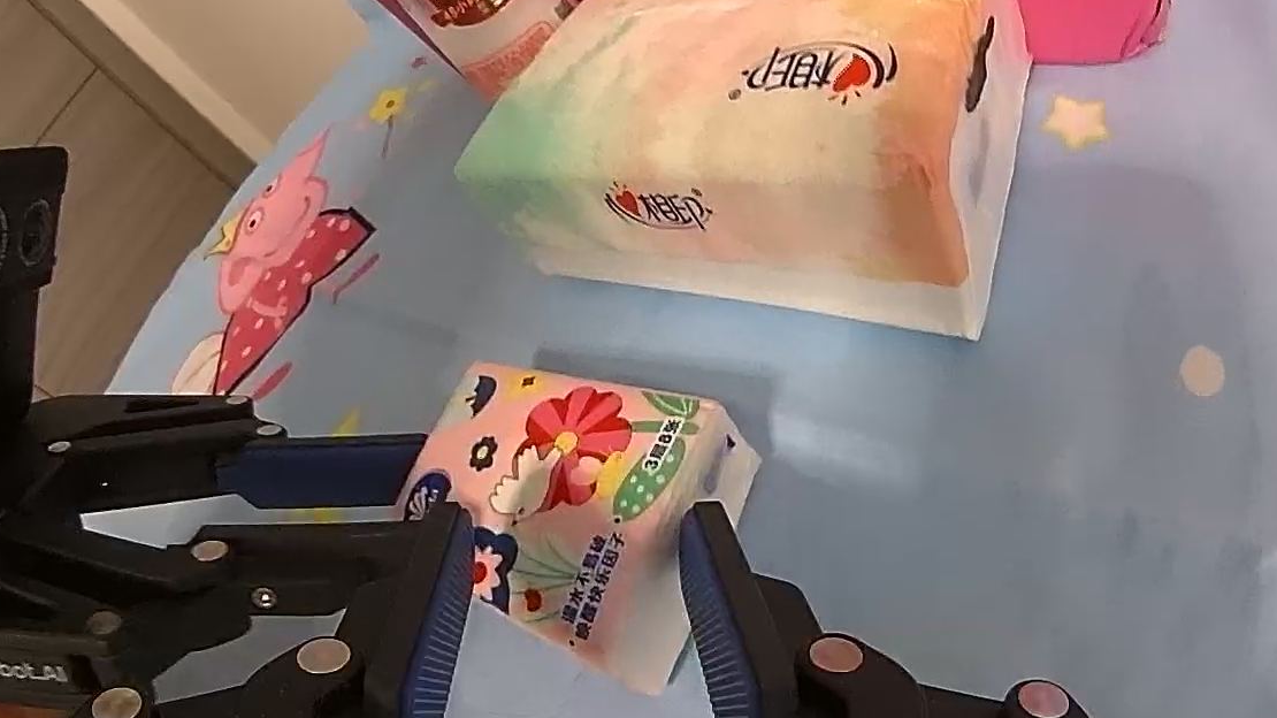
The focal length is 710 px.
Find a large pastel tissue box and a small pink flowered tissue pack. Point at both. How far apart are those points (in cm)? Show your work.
Large pastel tissue box: pixel (792, 120), depth ~ 11.1 cm
Small pink flowered tissue pack: pixel (574, 478), depth ~ 12.5 cm
Gap in the image plane ~ 7.1 cm
Depth gap = 12.5 - 11.1 = 1.4 cm
Distance = sqrt(gap in the image plane**2 + depth gap**2) = sqrt(7.1**2 + 1.4**2) = 7.2 cm
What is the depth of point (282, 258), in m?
0.358
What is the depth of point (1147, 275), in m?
0.104
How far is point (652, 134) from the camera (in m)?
0.132
